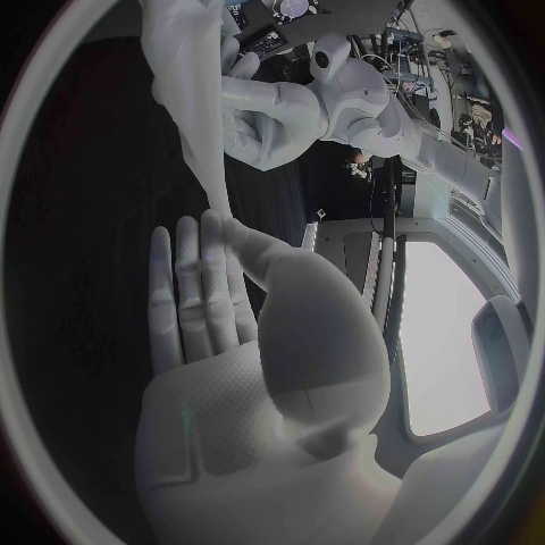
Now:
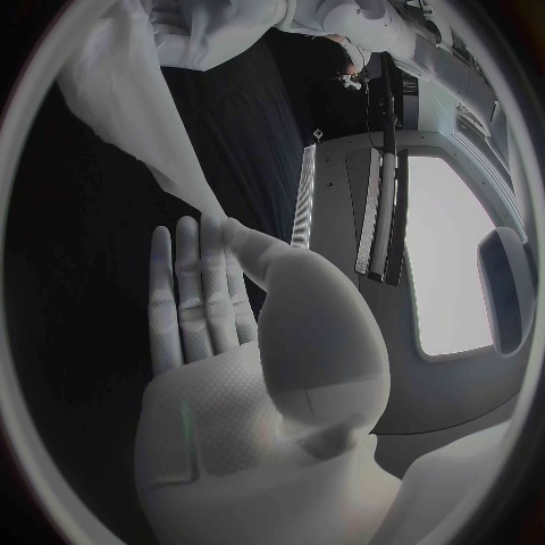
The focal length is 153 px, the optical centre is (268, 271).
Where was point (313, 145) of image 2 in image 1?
[316, 223]
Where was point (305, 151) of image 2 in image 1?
[308, 227]
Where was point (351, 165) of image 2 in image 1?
[349, 247]
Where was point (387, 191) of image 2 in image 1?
[385, 272]
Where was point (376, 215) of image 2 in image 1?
[373, 295]
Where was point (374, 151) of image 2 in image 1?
[374, 234]
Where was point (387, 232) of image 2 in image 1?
[383, 311]
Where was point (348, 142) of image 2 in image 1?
[347, 225]
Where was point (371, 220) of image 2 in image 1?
[369, 300]
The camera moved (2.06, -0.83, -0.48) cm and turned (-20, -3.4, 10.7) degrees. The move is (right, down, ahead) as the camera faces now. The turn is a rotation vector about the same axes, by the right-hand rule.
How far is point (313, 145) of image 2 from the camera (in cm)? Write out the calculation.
Match in image 1: (316, 223)
Lens distortion: too large to triangulate
Depth: about 257.4 cm
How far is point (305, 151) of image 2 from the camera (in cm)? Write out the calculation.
Match in image 1: (308, 227)
Lens distortion: too large to triangulate
Depth: about 259.8 cm
